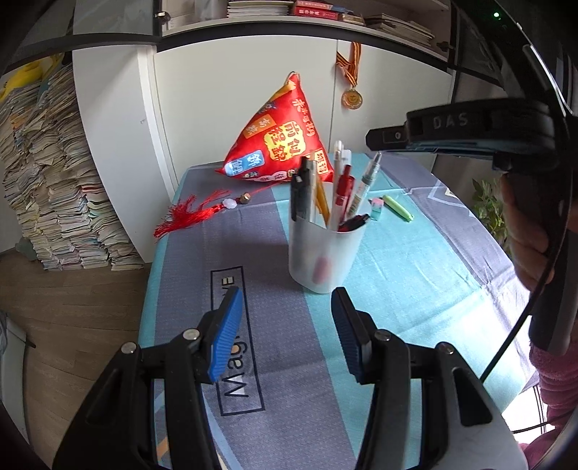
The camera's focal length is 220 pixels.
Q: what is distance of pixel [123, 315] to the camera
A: roughly 0.690 meters
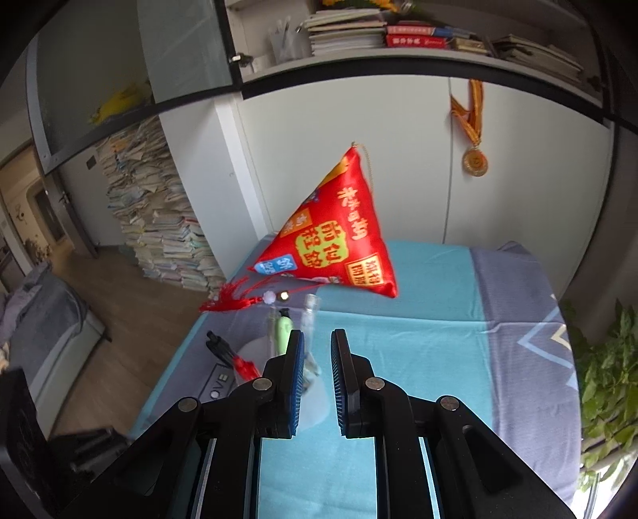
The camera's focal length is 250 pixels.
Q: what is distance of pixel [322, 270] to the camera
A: roughly 0.323 meters
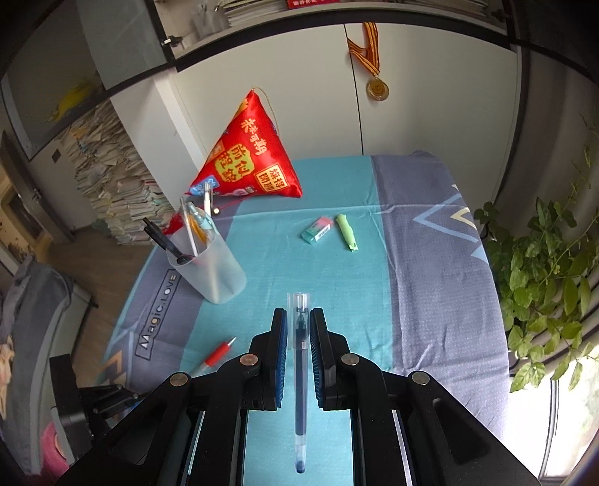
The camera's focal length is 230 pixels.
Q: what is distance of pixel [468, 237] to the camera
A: roughly 0.267 meters
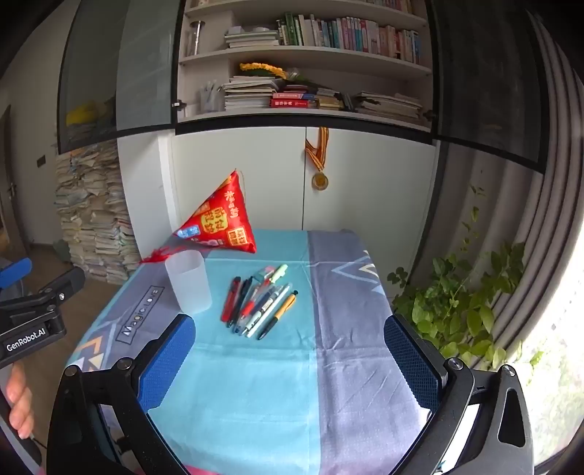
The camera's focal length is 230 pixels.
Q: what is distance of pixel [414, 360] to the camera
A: roughly 0.074 meters
